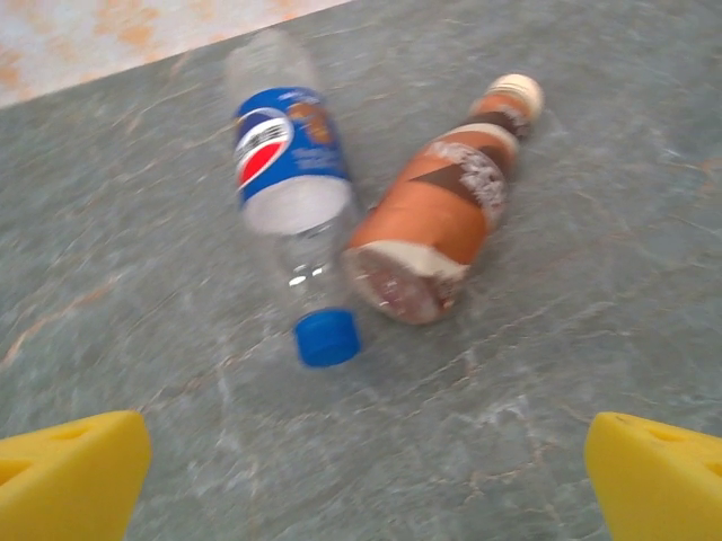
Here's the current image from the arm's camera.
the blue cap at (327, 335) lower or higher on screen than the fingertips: higher
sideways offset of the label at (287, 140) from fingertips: 44mm left
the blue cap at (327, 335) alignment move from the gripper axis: 18mm left and 44mm down
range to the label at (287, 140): 247mm
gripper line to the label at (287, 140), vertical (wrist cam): 28mm up
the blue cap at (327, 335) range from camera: 202mm
